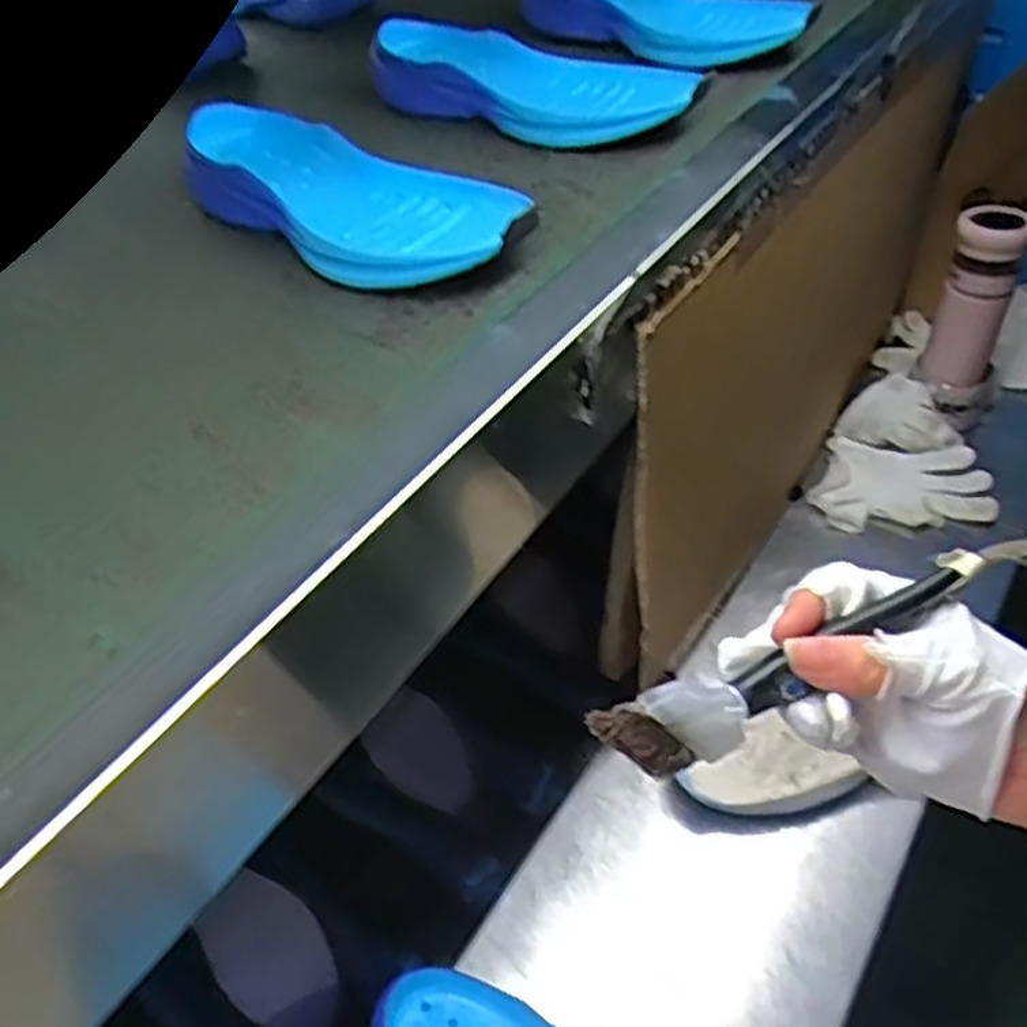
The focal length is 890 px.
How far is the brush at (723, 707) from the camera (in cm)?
33.5
